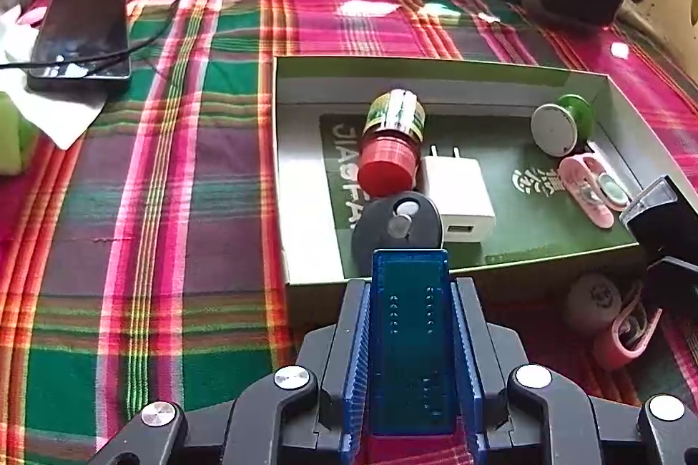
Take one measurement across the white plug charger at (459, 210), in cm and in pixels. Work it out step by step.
True size ≈ 4.5 cm
Edges: (443, 156), (469, 242)
Apparent size = √((469 − 443)² + (242 − 156)²) = 90 px
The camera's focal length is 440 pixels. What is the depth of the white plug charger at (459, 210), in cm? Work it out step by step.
Distance = focal length × true size / apparent size = 440 × 4.5 / 90 = 22.0 cm
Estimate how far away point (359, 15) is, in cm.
36.4
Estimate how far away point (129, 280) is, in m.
0.164
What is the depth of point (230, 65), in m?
0.277
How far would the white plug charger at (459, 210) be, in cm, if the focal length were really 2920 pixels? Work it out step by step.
Distance = focal length × true size / apparent size = 2920 × 4.5 / 90 = 146.0 cm
